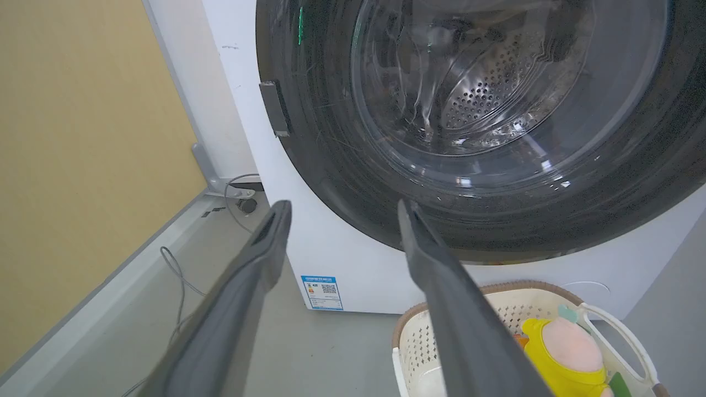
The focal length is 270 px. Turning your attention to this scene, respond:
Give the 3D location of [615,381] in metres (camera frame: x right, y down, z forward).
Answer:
(0.343, 0.247, 0.323)

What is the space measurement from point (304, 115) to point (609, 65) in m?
0.347

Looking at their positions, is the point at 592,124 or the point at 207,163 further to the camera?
the point at 207,163

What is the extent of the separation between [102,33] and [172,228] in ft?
1.927

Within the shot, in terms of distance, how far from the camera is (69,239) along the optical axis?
60.7 cm

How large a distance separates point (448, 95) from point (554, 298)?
0.361m

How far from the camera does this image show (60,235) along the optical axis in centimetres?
58.9

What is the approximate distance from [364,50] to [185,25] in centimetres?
79.0

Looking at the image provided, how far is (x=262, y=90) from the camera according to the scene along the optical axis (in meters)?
0.294

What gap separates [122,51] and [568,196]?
41.13 inches

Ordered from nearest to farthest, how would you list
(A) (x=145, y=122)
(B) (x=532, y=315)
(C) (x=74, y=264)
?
(B) (x=532, y=315) → (C) (x=74, y=264) → (A) (x=145, y=122)

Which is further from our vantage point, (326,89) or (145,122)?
(145,122)

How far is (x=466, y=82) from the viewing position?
0.339m

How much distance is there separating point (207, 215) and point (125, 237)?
311mm

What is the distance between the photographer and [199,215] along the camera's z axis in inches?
40.54

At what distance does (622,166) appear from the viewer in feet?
0.962

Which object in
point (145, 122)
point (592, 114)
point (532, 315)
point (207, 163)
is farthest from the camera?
point (207, 163)

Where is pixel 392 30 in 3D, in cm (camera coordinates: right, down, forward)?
(4.8, -18.4, 30.5)

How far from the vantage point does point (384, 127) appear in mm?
363

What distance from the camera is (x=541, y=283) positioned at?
42.7 centimetres

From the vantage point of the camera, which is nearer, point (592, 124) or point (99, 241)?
point (592, 124)

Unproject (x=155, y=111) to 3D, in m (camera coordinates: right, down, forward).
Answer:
(-0.604, -0.246, 0.826)

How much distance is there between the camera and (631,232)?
0.364 meters
